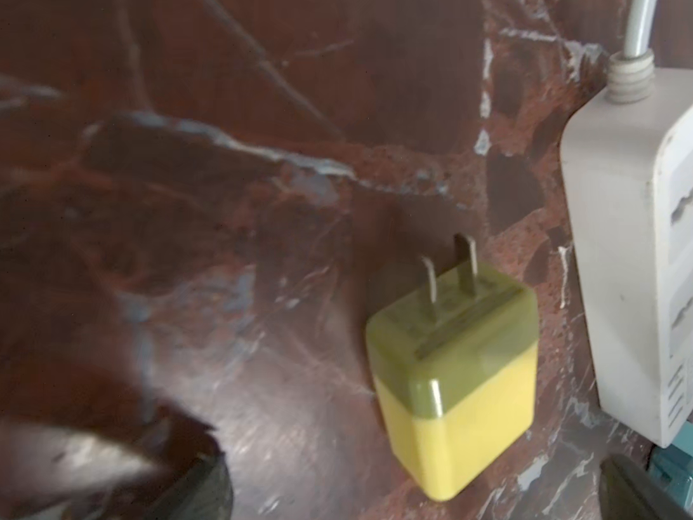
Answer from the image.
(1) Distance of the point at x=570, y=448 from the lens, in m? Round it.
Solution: 0.20
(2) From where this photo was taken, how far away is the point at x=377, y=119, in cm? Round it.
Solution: 10
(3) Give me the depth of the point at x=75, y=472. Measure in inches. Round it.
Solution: 4
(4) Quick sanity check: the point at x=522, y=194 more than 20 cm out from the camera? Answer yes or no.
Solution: No.
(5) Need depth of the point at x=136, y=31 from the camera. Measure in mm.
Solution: 71
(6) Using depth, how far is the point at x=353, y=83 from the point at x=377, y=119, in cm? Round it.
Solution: 1
